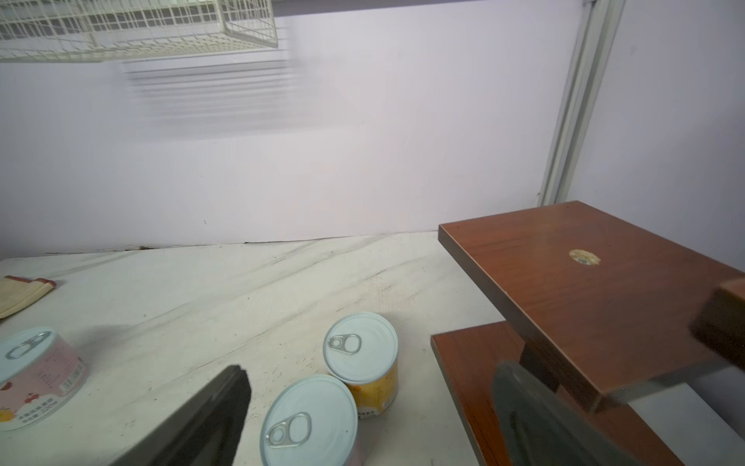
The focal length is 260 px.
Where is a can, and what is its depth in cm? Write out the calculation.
Location: (361, 342)
Endpoints: (340, 379), (398, 343)
Apparent size = √((398 - 340)² + (379 - 343)²) = 68 px
Real size ≈ 6.2 cm
Distance from the camera = focal length × real size / apparent size = 260 × 6.2 / 68 = 23.7 cm
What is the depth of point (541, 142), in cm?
44.8
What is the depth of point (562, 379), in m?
0.13
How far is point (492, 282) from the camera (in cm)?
17.1
